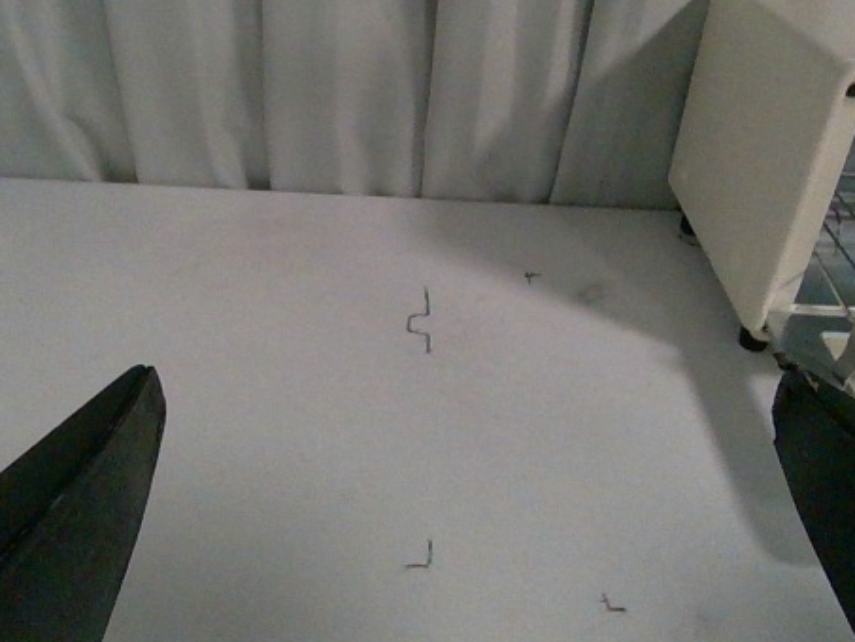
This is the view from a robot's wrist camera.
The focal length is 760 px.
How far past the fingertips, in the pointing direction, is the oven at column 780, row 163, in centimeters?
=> 32.0 centimeters
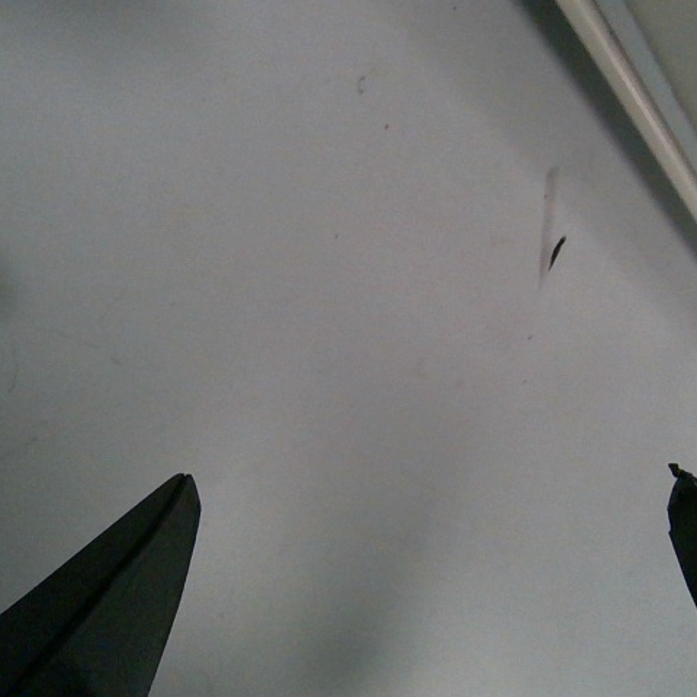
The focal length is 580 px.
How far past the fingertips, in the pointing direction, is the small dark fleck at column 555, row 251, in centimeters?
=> 12.6 centimeters
